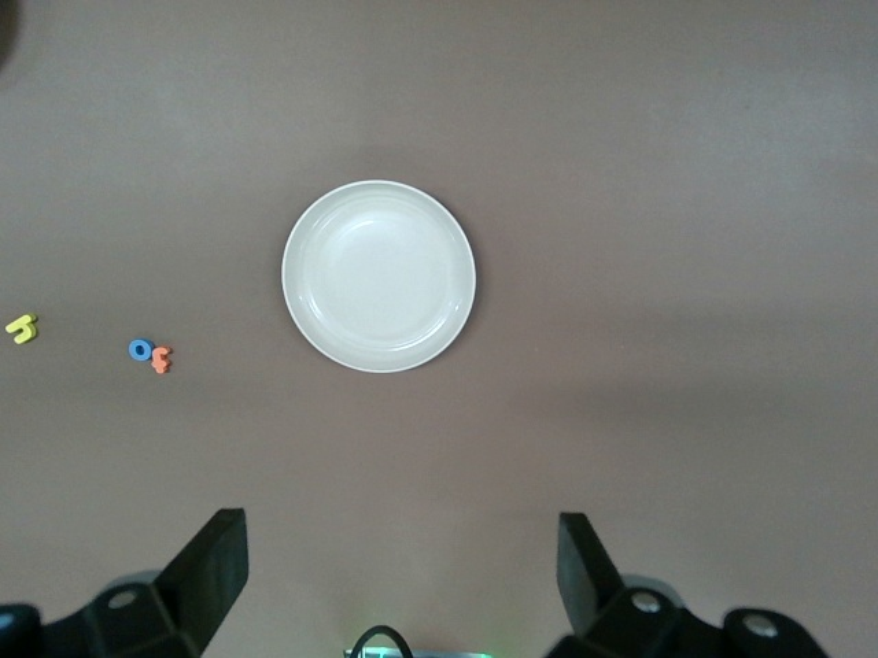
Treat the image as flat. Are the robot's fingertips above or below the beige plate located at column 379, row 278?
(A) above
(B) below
(B) below
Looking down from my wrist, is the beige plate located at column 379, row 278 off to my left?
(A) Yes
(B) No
(A) Yes
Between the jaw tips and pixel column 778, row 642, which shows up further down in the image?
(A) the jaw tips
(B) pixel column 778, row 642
(B) pixel column 778, row 642
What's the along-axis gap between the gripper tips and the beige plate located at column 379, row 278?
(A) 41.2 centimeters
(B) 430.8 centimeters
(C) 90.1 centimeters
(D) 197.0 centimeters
(A) 41.2 centimeters
